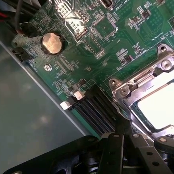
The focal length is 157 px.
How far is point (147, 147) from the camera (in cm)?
9.1
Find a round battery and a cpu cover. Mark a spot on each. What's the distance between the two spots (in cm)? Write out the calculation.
Round battery: at (52, 43), depth: about 14.7 cm
Cpu cover: at (157, 72), depth: about 14.2 cm
Difference across the image: about 10.1 cm
Depth difference = 14.7 - 14.2 = 0.5 cm
Total distance = sqrt(difference across the image^2 + depth difference^2) = sqrt(10.1^2 + 0.5^2) = 10.1 cm
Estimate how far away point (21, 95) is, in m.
0.169
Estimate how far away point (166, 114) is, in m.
0.151
